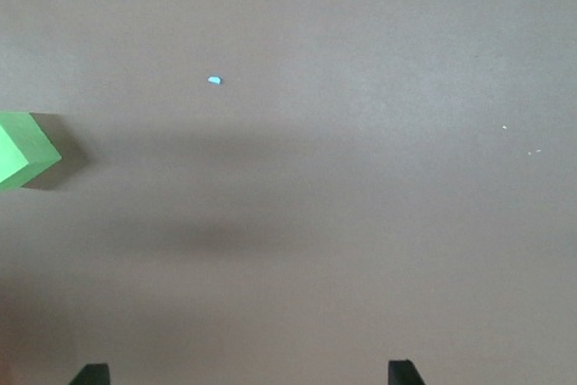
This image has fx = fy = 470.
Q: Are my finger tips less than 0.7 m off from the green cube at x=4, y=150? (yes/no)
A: yes
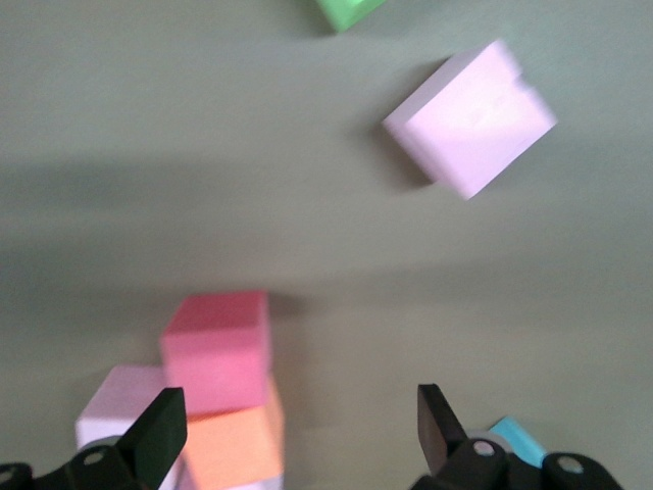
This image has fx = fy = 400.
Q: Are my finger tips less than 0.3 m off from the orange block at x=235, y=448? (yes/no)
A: yes
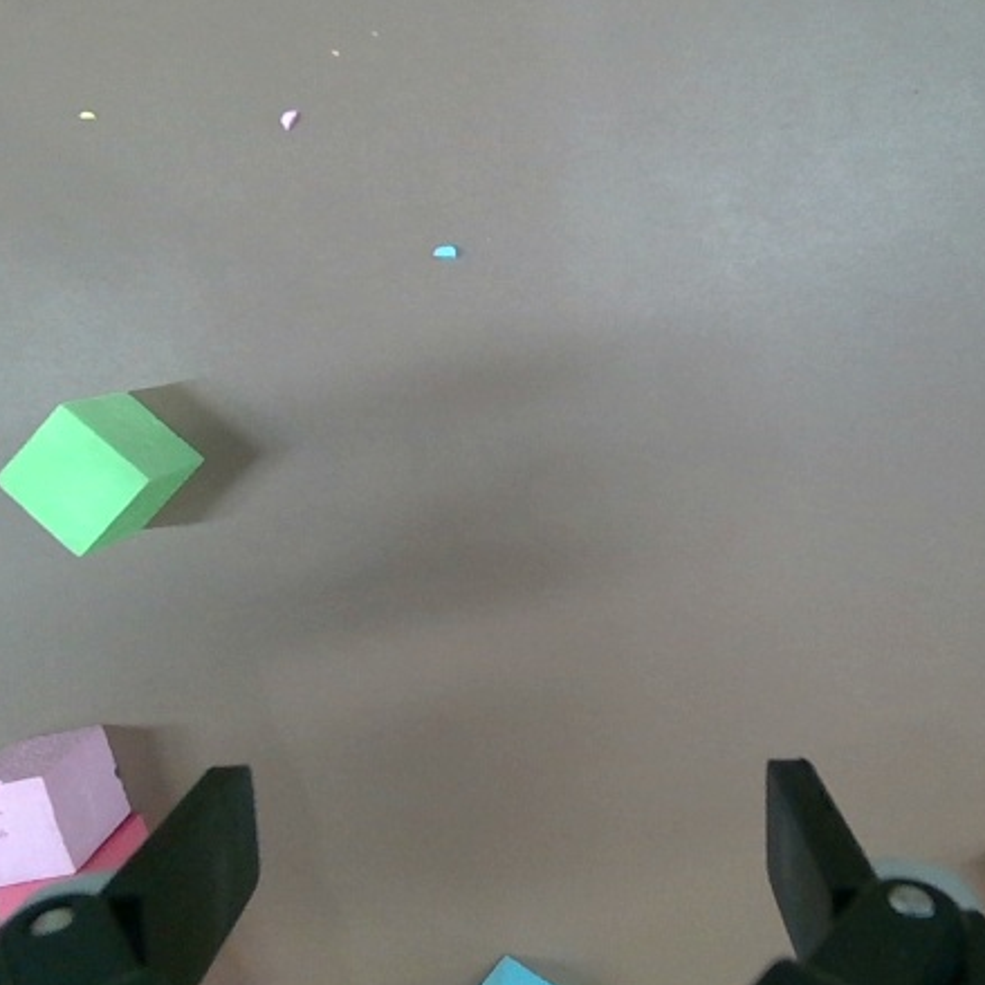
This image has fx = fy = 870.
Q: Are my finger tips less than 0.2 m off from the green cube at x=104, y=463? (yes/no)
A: no
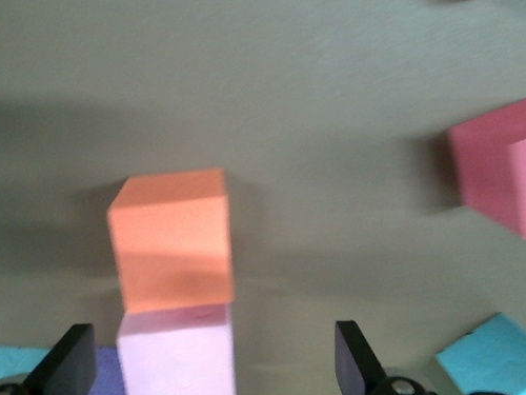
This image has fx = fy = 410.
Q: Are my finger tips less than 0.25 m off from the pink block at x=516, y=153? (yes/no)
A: yes
